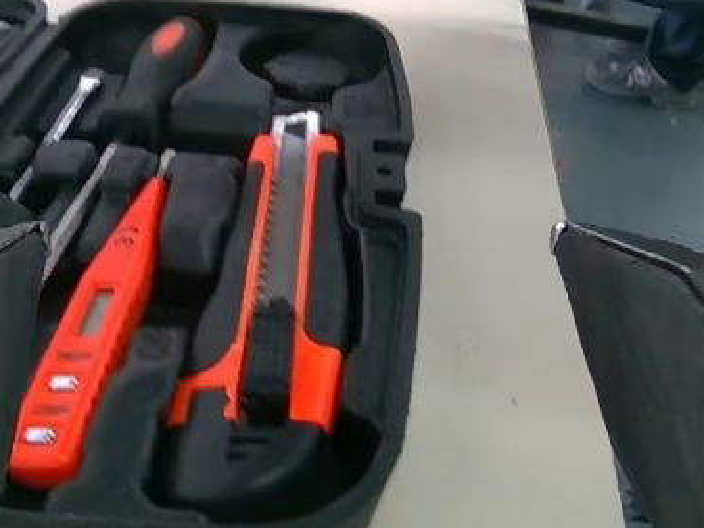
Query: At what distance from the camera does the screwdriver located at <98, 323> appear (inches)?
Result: 7.4
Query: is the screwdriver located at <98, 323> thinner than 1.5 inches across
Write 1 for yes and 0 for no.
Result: 1
